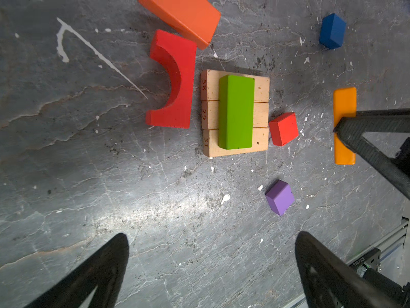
**Does the red-orange block @ x=185, y=19 fall at a range of less than 30 cm from the camera?
[1] No [2] Yes**
2

**Tell me if the blue cube @ x=332, y=31 is beyond 40 cm from the camera.
[1] No [2] Yes**
1

**distance from camera to the purple cube @ x=280, y=197?
[1] 12 cm [2] 21 cm [3] 7 cm**
2

**How much depth separates the point at x=178, y=62 from the point at x=224, y=57?
[1] 5 cm [2] 9 cm**
1

**Which lies at the greater depth: the tan bars @ x=261, y=88 or the point at x=188, y=56?
[1] the point at x=188, y=56 [2] the tan bars @ x=261, y=88**
2

**distance camera the point at x=184, y=206
[1] 9 cm [2] 33 cm [3] 5 cm [4] 18 cm**
4

**I'd like the distance from the camera to the tabletop @ x=60, y=173.
[1] 13 cm [2] 52 cm [3] 26 cm**
1

